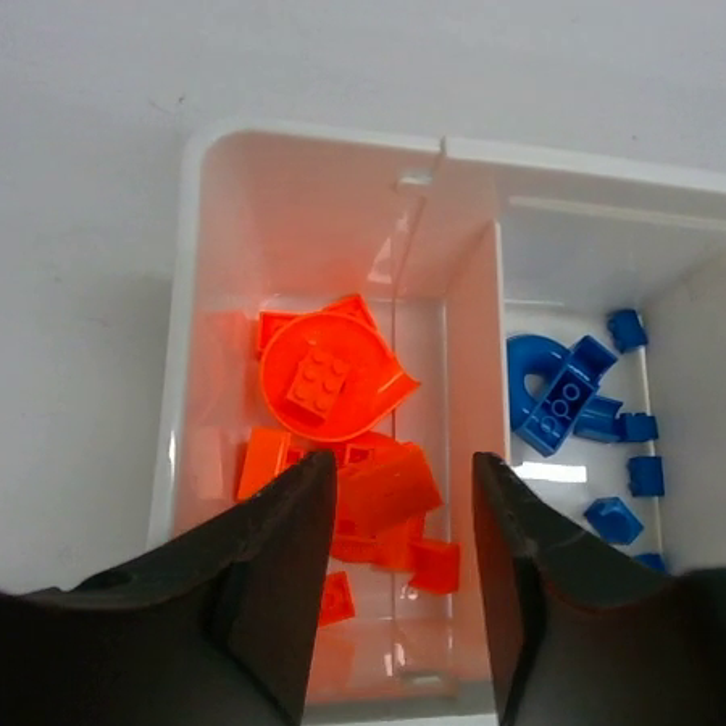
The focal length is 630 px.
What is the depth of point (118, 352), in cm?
22.6
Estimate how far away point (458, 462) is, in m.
0.22
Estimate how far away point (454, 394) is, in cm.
23.6
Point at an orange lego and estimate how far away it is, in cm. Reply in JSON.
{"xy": [337, 600], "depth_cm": 21.7}
